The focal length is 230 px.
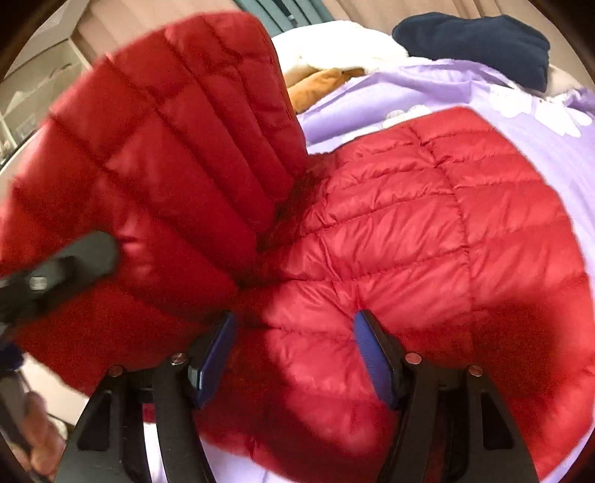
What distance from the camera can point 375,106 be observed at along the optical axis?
31.2 centimetres

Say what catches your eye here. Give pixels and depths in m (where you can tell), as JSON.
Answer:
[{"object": "jacket", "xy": [179, 148]}, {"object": "sheet", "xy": [428, 89], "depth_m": 0.252}]

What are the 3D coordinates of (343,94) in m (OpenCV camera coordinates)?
(0.081, -0.279, 0.324)

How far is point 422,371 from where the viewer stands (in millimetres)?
63

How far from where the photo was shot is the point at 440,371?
0.213 feet

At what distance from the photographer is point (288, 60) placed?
343 mm

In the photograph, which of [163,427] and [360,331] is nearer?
[163,427]

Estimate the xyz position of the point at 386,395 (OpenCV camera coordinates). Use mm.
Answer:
(32, 51, 66)

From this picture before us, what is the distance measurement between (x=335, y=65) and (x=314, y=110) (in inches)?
4.08

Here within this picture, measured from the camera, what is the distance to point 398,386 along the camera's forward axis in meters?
0.063

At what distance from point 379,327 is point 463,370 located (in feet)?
0.142

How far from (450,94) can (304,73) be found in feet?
0.944

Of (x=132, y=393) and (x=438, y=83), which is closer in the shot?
(x=132, y=393)

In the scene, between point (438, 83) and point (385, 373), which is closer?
point (385, 373)

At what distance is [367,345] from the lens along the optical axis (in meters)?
0.092

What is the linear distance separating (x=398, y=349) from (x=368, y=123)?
37.7cm

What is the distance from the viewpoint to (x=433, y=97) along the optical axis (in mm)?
259

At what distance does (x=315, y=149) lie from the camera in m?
0.378
